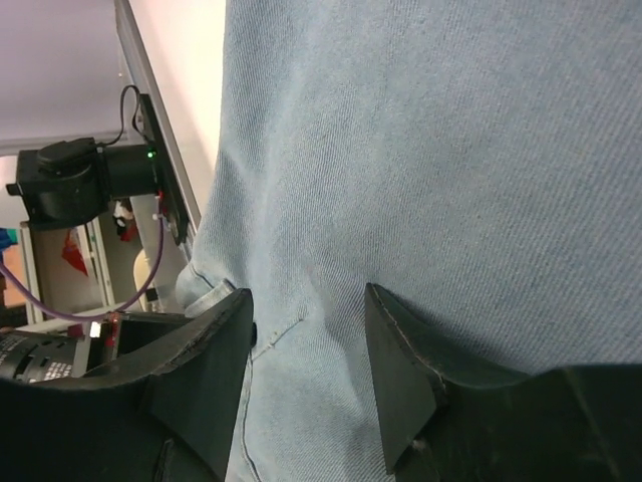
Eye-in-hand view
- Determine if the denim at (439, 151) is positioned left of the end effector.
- Nope.
